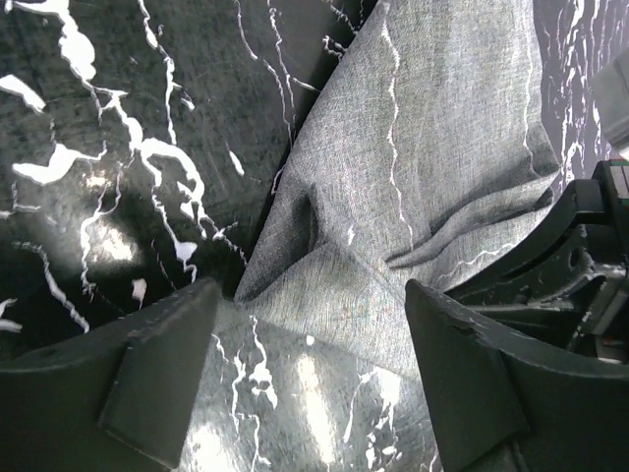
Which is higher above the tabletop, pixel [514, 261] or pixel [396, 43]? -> pixel [514, 261]
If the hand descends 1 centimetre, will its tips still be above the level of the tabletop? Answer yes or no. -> yes
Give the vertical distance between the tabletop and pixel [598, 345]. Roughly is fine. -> 10 centimetres
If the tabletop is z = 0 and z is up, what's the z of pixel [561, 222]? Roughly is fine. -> 8 centimetres
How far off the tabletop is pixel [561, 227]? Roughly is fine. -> 8 centimetres
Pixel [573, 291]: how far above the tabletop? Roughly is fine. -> 10 centimetres
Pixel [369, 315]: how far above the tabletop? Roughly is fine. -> 2 centimetres
